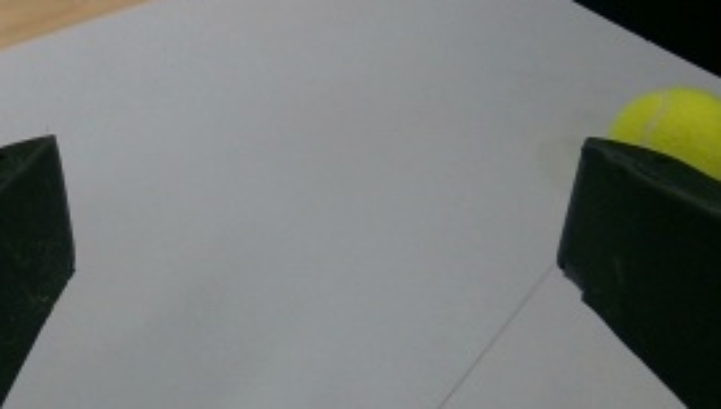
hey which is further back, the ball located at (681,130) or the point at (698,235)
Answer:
the ball located at (681,130)
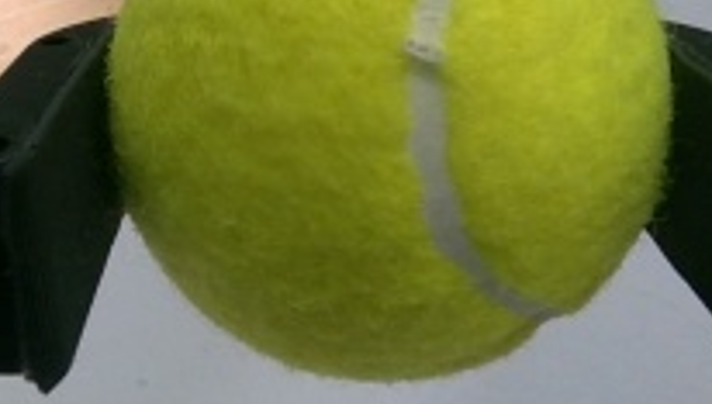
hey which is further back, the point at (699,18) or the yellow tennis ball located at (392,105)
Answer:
the point at (699,18)
